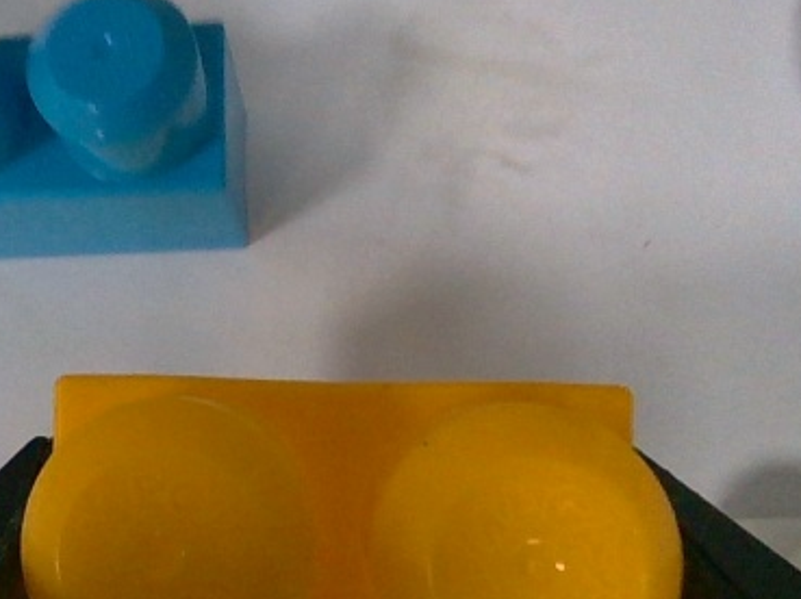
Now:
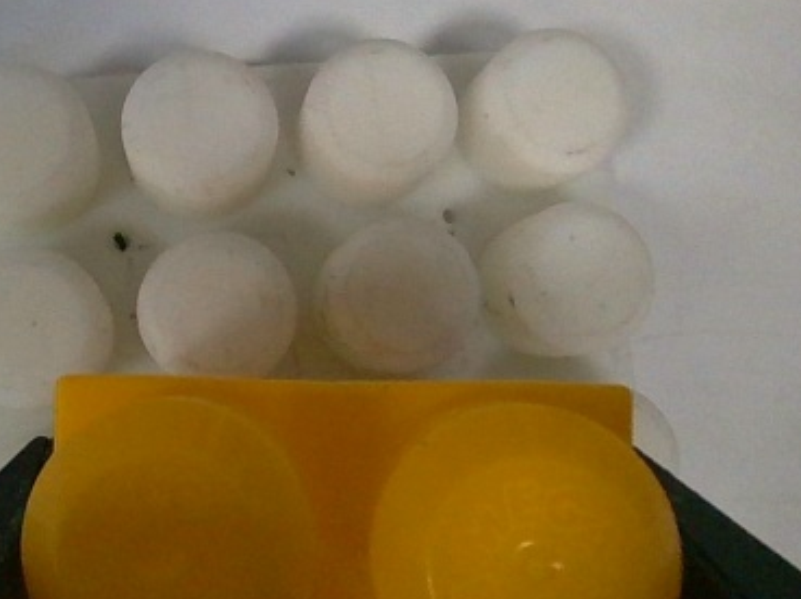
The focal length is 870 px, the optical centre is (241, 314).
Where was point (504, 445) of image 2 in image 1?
moved
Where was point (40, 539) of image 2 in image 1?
on the gripper
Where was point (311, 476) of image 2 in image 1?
moved
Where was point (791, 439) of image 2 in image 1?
out of view
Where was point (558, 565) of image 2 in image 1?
moved
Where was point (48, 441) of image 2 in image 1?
on the gripper
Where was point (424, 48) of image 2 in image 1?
out of view
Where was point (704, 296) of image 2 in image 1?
out of view
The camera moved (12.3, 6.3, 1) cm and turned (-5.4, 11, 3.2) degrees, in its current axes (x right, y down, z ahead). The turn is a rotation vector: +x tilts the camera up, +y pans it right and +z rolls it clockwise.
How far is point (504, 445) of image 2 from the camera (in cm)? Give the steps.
In image 1: it moved, so can't triangulate
Estimated depth ≈ 7.7 cm
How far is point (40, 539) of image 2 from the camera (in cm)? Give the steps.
In image 1: it moves with the camera, so can't triangulate
Estimated depth ≈ 7.7 cm
